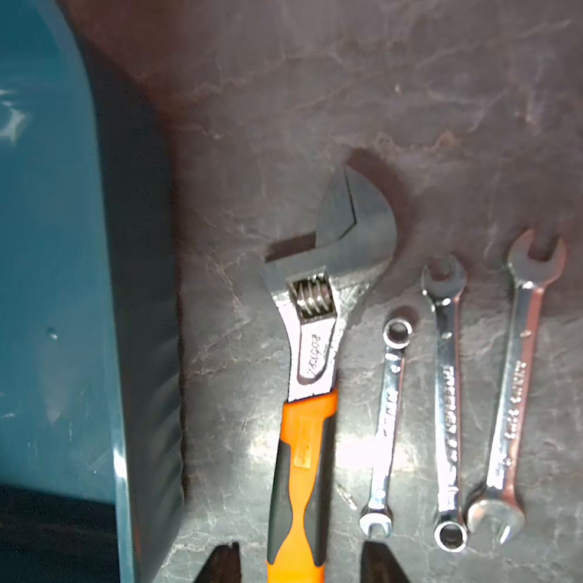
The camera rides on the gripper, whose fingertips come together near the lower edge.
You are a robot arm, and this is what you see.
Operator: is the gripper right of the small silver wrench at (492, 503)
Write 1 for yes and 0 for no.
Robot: 0
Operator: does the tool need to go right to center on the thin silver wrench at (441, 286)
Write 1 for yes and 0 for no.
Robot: 1
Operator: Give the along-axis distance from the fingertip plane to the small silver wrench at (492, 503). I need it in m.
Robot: 0.063 m
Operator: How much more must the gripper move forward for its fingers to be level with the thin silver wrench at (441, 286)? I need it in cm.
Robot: 9.0 cm
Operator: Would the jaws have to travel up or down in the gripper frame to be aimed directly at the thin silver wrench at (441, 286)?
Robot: up
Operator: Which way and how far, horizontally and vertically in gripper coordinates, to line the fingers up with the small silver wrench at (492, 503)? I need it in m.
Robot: 0.084 m to the right / 0.046 m down
